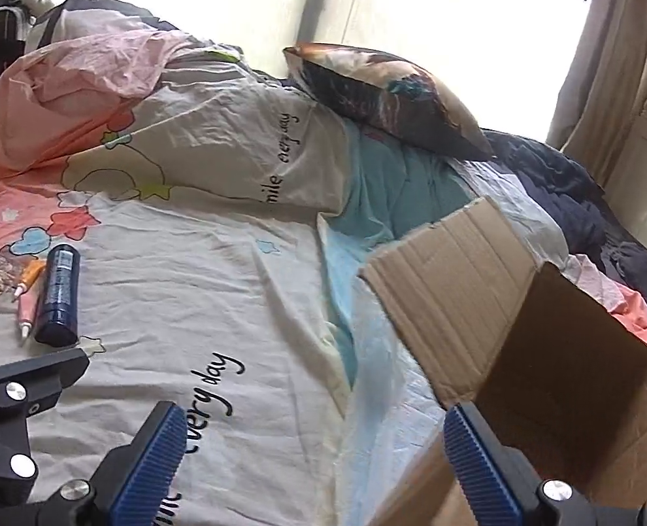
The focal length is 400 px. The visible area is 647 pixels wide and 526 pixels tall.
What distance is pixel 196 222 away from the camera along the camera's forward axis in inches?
21.28

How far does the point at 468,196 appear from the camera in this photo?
669 millimetres

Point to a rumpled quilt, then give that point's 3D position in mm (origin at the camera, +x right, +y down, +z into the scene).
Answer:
(182,131), at (-212, -204, 566)

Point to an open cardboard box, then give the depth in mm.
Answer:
[541,380], 361 mm

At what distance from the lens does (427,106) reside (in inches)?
24.97

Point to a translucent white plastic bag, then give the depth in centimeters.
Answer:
[378, 380], 35.2 centimeters

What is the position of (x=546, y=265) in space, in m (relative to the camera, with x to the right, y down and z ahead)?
(0.205, -0.002, 0.329)

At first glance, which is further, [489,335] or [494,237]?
[494,237]

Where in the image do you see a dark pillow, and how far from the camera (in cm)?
(391, 99), 63.8 cm

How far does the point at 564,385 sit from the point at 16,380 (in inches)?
17.25

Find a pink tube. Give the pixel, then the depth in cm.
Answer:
[25,315], 31.6 cm

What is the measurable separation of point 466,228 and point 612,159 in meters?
1.553

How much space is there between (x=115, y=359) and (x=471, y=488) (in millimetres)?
328

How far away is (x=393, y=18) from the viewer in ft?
3.996

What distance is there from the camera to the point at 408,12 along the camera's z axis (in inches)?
47.26

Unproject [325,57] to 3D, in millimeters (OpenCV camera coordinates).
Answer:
(6, -352, 623)

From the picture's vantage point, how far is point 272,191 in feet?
1.963

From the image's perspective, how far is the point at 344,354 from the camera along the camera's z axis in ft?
1.279

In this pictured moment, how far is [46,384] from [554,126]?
1595 mm

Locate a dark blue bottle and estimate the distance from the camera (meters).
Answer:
(58,301), 0.322 meters

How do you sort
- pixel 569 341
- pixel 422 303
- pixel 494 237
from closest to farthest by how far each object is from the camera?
pixel 422 303, pixel 494 237, pixel 569 341

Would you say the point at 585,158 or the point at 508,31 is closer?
the point at 508,31

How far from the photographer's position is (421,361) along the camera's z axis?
0.160m
